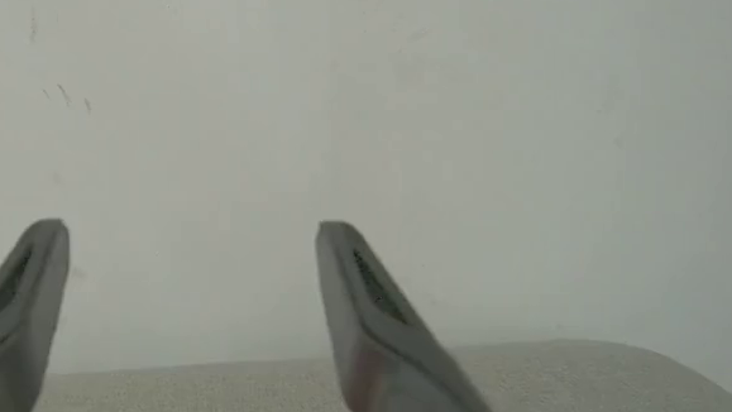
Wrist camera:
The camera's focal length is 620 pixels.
The camera is separated from pixel (x=238, y=406) by 42.1cm.
For pixel (x=424, y=268) versus pixel (x=459, y=406), closer to the camera is pixel (x=459, y=406).
The distance between the camera and pixel (x=693, y=272) comes out to 67.1cm.
Pixel (x=702, y=84) has a depth from the camera of 60.2cm.
